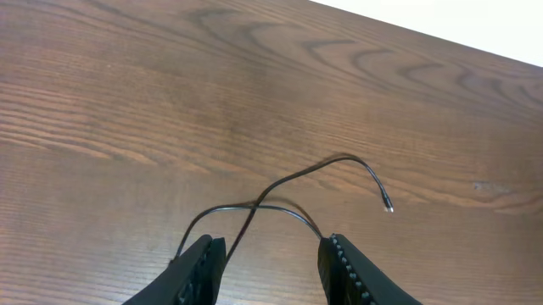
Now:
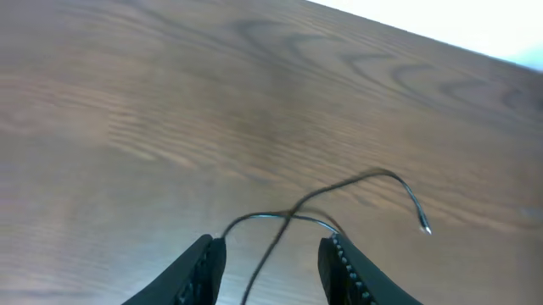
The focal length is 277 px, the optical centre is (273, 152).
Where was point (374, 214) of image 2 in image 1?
[339, 199]
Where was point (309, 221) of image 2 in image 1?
[275, 210]
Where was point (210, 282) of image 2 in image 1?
on the gripper
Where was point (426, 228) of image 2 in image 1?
[390, 209]
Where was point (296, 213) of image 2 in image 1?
[261, 203]
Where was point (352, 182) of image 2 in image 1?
[317, 169]
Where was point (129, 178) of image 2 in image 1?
[81, 179]
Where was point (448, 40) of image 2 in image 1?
[404, 24]
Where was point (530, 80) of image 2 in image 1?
[481, 61]
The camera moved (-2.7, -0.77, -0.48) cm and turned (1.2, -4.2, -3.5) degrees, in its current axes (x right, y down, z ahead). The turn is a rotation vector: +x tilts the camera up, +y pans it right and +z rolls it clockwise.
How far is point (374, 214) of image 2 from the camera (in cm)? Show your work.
Match in image 1: (339, 199)
Lens distortion: small
Corrected for the turn = (339, 199) rotated by (-1.2, 4.2, 3.5) degrees = (358, 211)
Shift in x = 358 - 374 = -16 px
Pixels from centre = 358 - 273 = 85 px
Depth = (focal length · move right - pixels from centre · move ahead) / shift = (277 · (-2.7) - 85 · (-0.48)) / (-16) = (-747.9 - (-40.8)) / (-16) = -707.1 / (-16) = 44.2 cm
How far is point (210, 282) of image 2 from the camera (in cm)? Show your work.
Match in image 1: it moves with the camera, so can't triangulate
Depth by eye ≈ 9.0 cm
